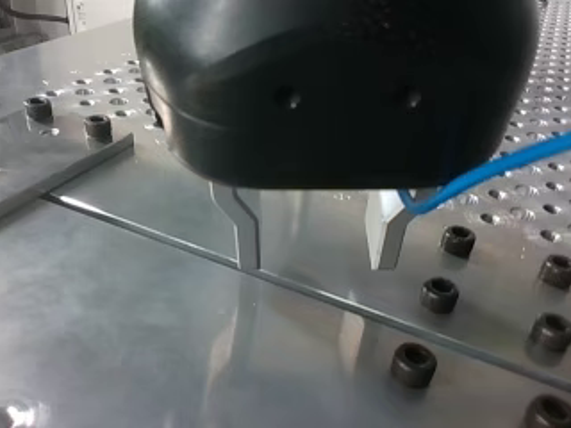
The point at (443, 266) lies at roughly 17 cm from the camera.
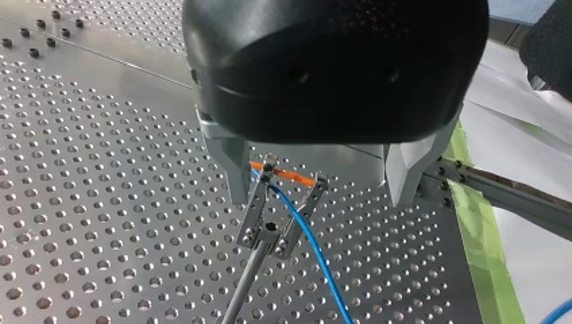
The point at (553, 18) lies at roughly 99 cm from the camera.
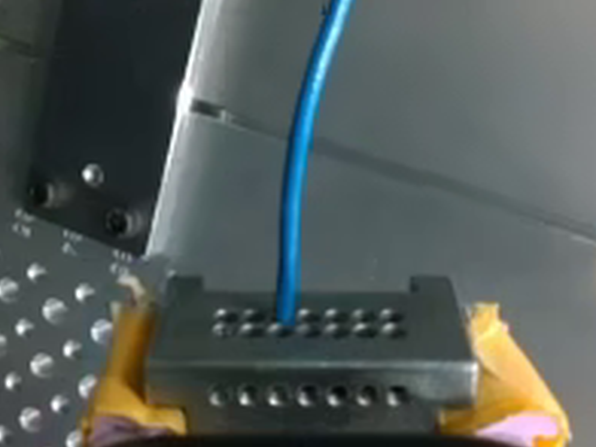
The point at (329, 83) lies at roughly 25 cm from the camera.
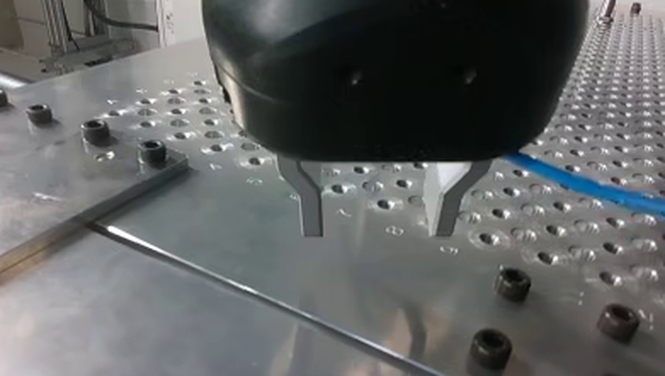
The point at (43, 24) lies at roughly 228 cm from the camera.
